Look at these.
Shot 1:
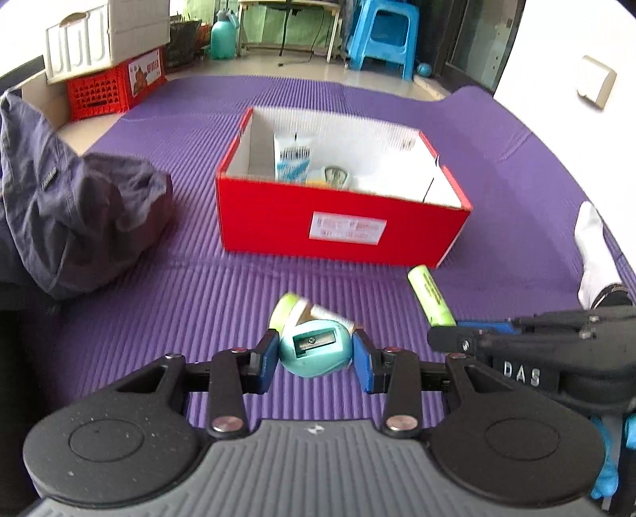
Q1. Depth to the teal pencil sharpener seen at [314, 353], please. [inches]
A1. 5.4 in.

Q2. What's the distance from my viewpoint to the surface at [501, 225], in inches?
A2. 19.3 in.

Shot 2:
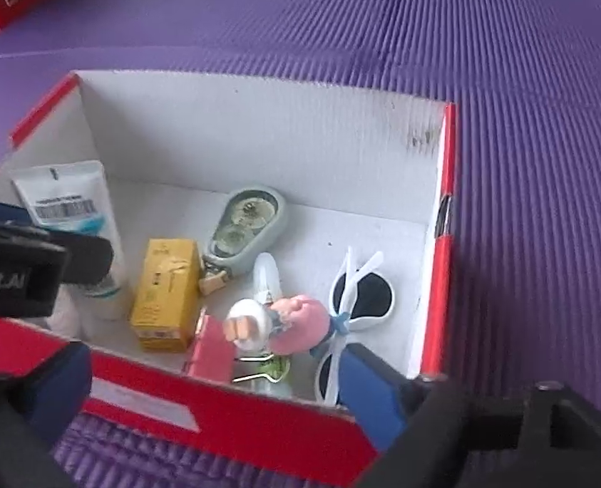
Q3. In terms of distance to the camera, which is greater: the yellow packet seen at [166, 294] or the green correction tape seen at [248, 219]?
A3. The green correction tape.

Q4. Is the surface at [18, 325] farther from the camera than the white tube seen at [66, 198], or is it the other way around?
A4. The white tube seen at [66, 198].

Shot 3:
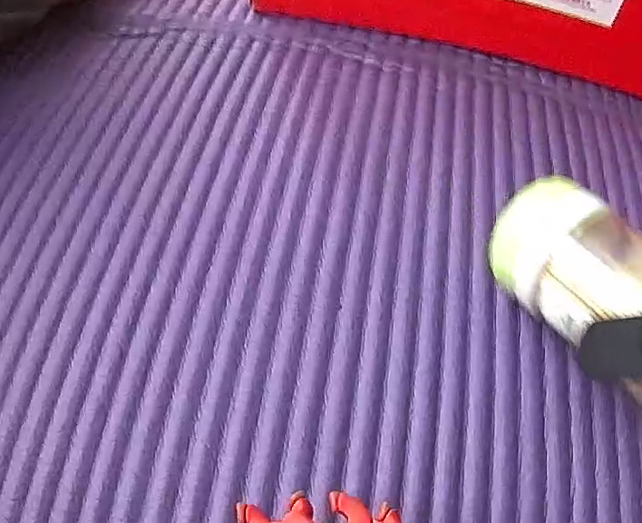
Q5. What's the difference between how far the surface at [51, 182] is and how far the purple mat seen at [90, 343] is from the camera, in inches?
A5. 1.8 in.

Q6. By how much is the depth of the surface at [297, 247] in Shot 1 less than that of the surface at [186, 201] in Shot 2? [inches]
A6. 2.7 in.

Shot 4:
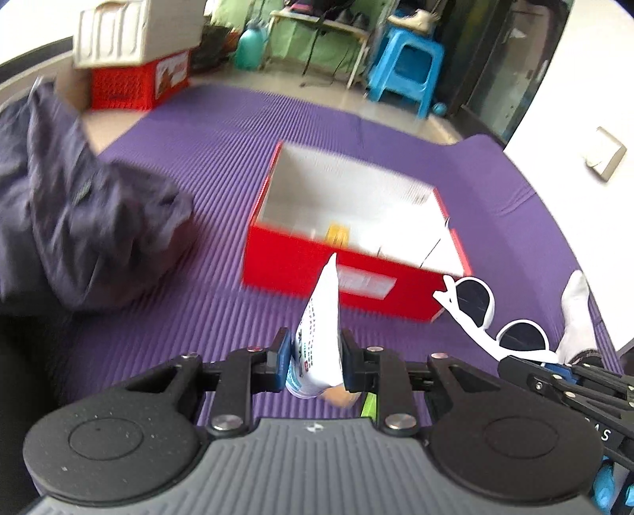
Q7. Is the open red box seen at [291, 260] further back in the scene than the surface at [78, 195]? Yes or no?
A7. Yes.

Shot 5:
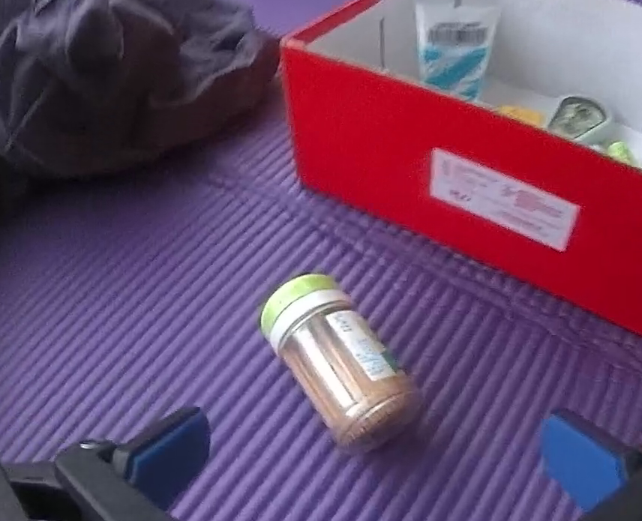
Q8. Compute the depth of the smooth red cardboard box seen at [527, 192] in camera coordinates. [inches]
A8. 10.3 in.

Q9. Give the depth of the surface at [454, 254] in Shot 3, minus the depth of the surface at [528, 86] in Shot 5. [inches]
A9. -7.3 in.

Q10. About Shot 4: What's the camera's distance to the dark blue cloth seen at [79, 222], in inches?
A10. 8.0 in.

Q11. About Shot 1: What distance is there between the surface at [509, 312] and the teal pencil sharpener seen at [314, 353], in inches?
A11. 13.7 in.

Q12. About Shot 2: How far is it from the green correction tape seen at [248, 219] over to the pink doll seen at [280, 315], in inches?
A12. 4.8 in.

